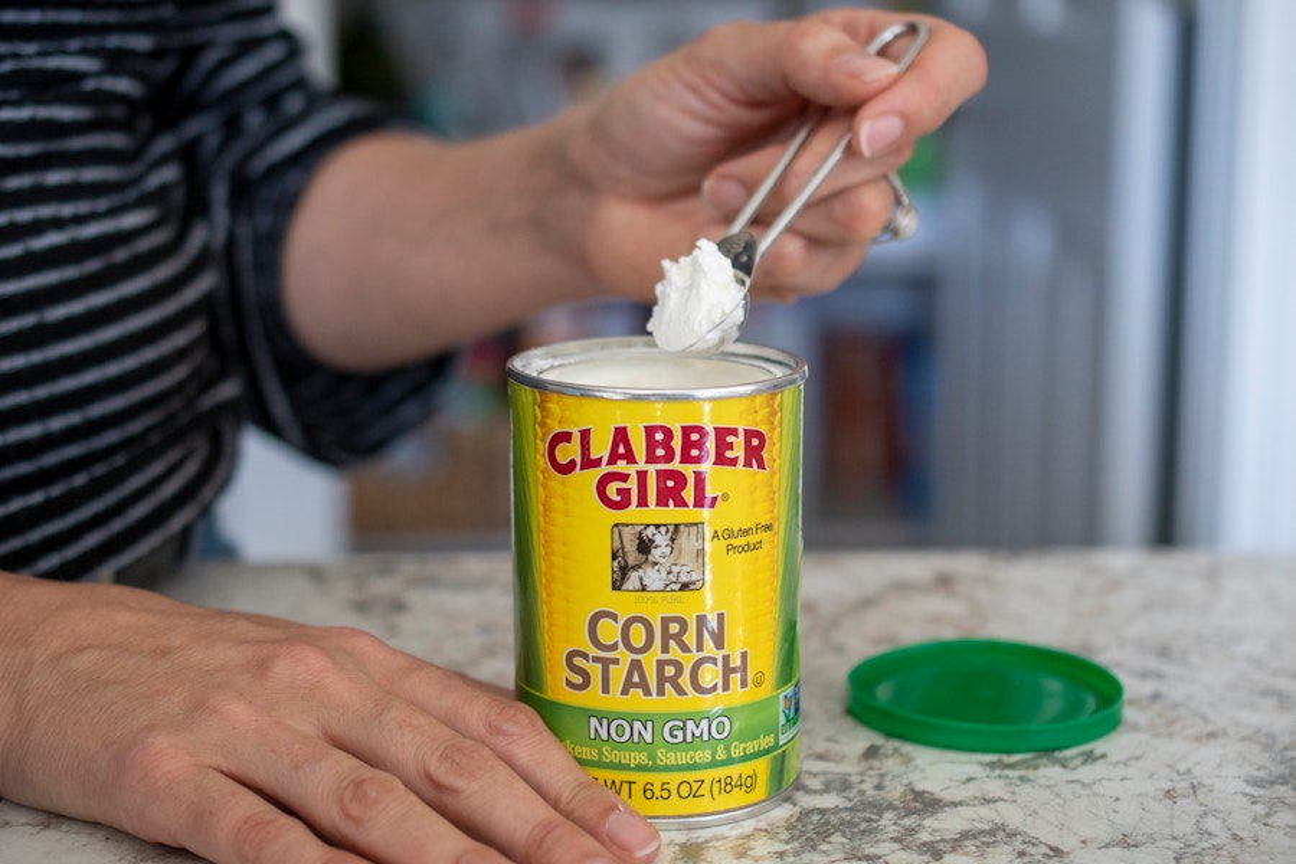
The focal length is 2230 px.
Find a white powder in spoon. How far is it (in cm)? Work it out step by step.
Position in the image: (697, 303)
Edges: (680, 350), (716, 246)
Apparent size = sqrt((716 - 680)**2 + (350 - 246)**2) = 110 px
True size ~ 2.6 cm
Distance from the camera = focal length * true size / apparent size = 2230 * 2.6 / 110 = 52.7 cm
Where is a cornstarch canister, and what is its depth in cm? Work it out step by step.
Position in the image: (660, 568)
Edges: (634, 339), (690, 822)
Apparent size = sqrt((690 - 634)**2 + (822 - 339)**2) = 486 px
True size ~ 11.0 cm
Distance from the camera = focal length * true size / apparent size = 2230 * 11.0 / 486 = 50.5 cm
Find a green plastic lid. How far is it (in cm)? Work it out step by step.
Position in the image: (985, 697)
Edges: (853, 689), (1121, 703)
Apparent size = sqrt((1121 - 853)**2 + (703 - 689)**2) = 268 px
True size ~ 6.9 cm
Distance from the camera = focal length * true size / apparent size = 2230 * 6.9 / 268 = 57.4 cm
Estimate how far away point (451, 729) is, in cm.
50.6
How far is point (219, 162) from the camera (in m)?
0.740
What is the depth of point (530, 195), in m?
0.712
